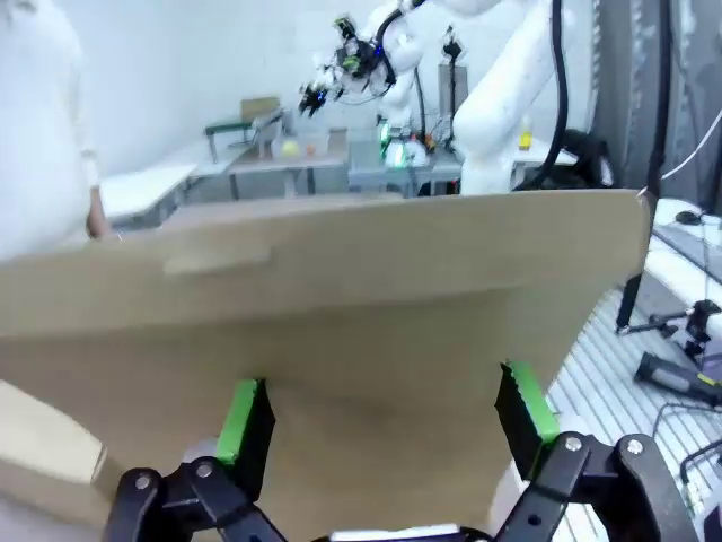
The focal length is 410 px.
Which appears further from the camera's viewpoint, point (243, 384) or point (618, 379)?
point (618, 379)

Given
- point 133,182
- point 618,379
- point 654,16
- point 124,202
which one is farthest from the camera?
point 654,16

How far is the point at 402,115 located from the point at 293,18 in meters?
1.750

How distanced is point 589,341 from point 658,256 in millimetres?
312

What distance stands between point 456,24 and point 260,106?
5.693ft

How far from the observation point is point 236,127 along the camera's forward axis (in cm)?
181.4

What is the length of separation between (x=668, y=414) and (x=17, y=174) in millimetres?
1105

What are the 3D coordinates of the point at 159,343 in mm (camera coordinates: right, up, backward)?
(-65, -22, -120)

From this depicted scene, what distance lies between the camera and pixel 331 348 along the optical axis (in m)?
0.126

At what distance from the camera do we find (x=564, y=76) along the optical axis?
1.847ft

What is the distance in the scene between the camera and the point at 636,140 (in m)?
2.542

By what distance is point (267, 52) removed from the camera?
2.871 meters

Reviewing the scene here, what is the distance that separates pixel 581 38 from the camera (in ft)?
9.221

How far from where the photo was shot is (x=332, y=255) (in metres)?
0.105

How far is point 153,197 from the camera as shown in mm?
1172

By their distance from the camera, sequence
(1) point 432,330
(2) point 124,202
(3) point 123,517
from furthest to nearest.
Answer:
(2) point 124,202
(1) point 432,330
(3) point 123,517

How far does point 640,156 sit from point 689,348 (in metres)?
2.688

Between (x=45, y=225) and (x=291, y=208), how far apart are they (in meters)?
0.563

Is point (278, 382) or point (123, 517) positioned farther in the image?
point (278, 382)

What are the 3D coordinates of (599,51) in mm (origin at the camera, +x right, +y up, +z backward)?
(2082, 1965, -2750)

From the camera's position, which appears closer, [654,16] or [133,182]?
[133,182]

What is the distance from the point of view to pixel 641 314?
0.732m

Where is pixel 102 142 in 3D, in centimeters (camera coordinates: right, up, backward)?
(-156.9, 81.2, -204.1)
